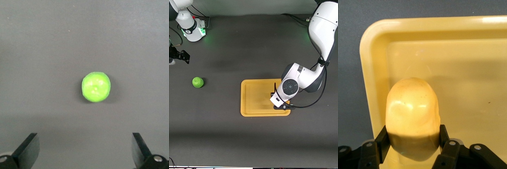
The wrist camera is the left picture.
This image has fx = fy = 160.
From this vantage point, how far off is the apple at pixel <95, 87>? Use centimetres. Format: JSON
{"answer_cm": 36.0}

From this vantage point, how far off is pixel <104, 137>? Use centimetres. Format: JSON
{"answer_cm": 44.6}

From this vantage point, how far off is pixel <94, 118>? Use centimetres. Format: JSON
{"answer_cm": 44.1}

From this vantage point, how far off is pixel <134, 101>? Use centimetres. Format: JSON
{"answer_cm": 42.8}

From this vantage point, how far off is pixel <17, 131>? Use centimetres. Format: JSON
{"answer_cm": 46.0}

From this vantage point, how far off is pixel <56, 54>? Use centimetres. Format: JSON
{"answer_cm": 42.5}

